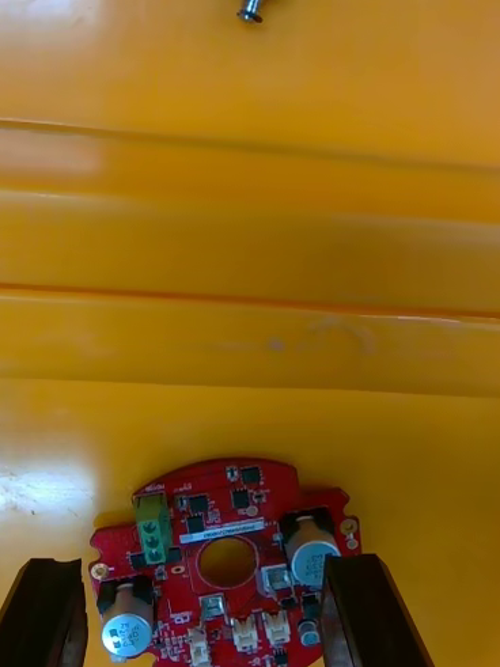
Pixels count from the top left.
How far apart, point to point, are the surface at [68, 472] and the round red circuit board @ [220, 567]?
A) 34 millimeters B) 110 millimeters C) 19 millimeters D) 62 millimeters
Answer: D
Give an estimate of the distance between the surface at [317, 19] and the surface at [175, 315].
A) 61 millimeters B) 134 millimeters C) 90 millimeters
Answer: C
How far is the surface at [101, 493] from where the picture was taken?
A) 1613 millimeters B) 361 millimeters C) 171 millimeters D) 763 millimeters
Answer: C
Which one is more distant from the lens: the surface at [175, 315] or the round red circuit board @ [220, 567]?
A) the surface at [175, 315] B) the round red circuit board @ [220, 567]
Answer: B
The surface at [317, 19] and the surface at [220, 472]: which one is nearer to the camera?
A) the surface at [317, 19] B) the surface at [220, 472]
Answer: A
